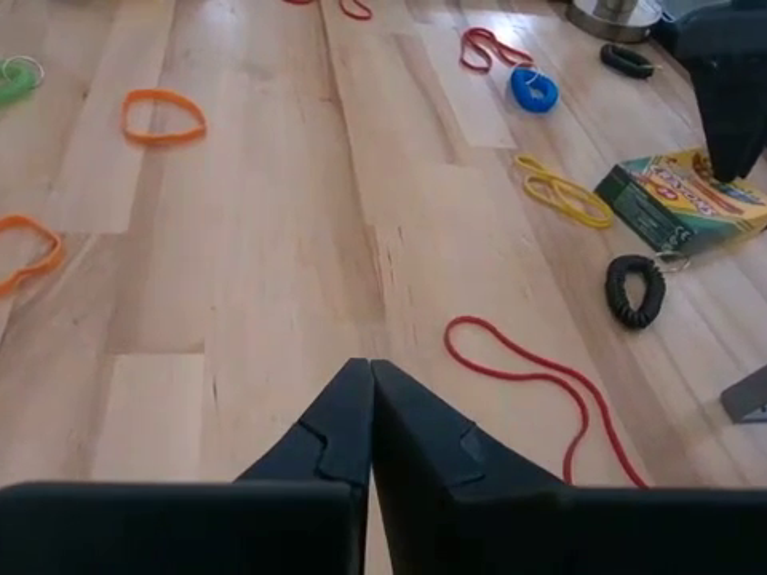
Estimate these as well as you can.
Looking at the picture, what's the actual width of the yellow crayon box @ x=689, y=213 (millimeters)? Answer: 91
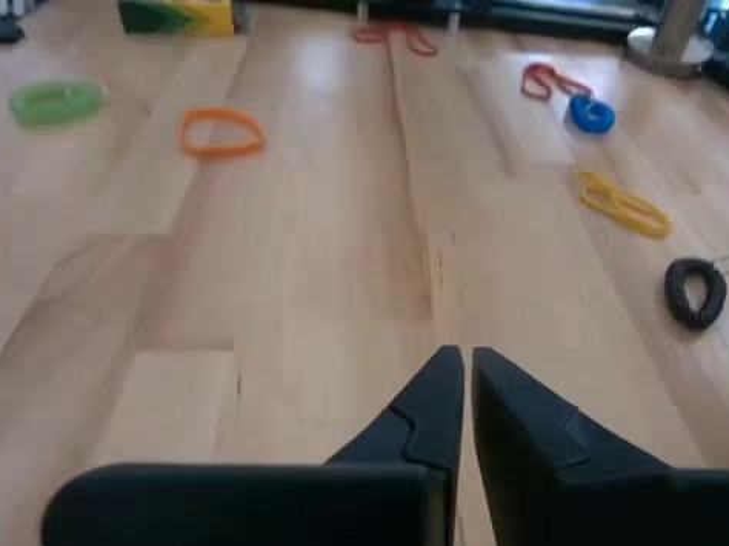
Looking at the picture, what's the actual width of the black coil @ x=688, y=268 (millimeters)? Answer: 36
